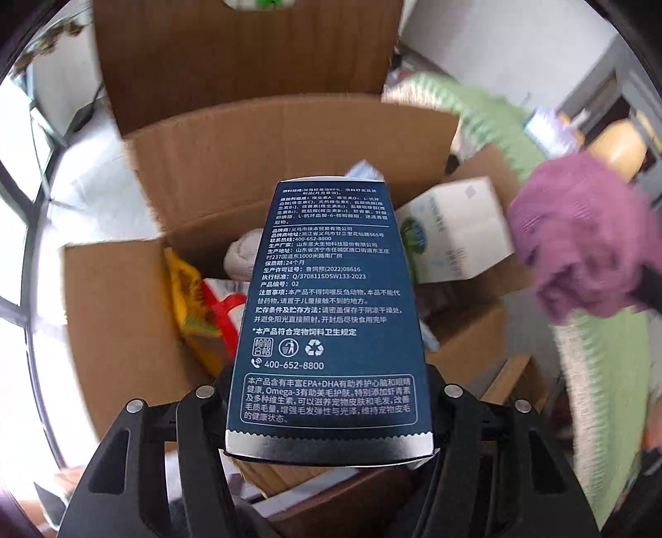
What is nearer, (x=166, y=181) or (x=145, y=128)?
(x=166, y=181)

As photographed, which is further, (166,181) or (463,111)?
(463,111)

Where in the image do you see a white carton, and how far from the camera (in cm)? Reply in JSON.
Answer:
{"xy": [455, 232], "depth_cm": 17.7}

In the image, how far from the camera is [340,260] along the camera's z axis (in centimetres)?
10.4

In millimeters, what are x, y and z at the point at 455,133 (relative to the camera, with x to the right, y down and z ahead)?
(147, -167, 233)

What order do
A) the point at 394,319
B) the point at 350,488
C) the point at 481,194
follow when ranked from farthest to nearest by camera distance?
the point at 350,488
the point at 481,194
the point at 394,319

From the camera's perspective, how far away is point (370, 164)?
21.1 cm

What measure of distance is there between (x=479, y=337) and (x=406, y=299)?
197 mm

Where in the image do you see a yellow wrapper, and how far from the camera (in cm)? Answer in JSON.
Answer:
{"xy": [190, 298], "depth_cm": 16.7}

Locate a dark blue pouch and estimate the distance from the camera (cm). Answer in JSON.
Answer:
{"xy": [331, 298], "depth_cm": 9.2}

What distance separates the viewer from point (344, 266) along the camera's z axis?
102mm

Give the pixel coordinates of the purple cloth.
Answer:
(579, 236)

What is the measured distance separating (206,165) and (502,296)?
1.029 ft

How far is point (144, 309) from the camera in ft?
0.452

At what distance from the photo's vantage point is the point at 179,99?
19.5 cm

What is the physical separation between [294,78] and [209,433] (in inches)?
14.12

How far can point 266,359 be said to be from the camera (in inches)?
3.07

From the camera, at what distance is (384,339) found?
81 mm

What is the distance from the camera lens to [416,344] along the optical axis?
0.080 m

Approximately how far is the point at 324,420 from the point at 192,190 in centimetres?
16.8

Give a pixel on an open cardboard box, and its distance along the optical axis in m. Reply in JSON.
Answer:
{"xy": [257, 166], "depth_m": 0.169}

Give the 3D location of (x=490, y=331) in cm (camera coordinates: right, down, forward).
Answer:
(18.1, 6.0, 23.8)
